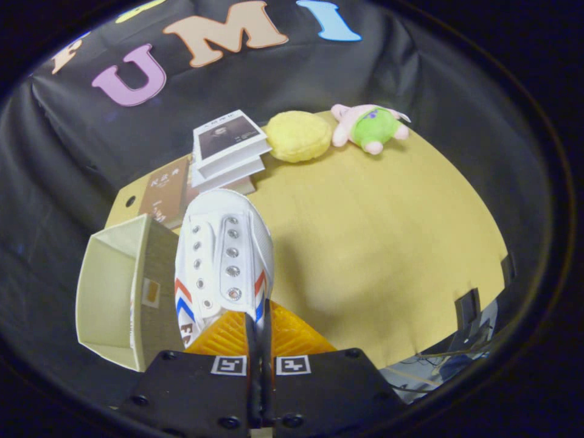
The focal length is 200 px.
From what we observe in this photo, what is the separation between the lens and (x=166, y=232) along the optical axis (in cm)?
27.5

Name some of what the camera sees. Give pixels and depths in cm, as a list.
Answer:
- storage box (123, 292): 28.6 cm
- table (384, 243): 33.4 cm
- stacked books (226, 152): 39.0 cm
- white shoe (223, 255): 13.0 cm

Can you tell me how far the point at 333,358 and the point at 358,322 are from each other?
0.251m

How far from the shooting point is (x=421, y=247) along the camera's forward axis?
1.031 feet

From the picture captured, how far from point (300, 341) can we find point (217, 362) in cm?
4.7

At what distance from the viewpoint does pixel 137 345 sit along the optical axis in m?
0.129

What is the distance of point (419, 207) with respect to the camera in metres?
0.359

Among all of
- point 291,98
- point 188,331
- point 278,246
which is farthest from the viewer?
point 291,98

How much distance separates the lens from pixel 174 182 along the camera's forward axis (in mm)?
492

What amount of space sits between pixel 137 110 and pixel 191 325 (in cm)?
88.4

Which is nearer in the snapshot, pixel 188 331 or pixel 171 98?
pixel 188 331

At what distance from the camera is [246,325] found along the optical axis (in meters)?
0.099

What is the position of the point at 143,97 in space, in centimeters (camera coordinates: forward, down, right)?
(46.0, -56.2, -53.5)

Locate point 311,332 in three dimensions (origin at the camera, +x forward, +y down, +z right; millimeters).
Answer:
(96, 73, 14)

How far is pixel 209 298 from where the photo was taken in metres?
0.116

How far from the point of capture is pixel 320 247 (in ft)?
1.159

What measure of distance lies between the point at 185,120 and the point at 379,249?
0.819m

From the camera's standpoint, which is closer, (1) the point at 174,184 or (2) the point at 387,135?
(2) the point at 387,135
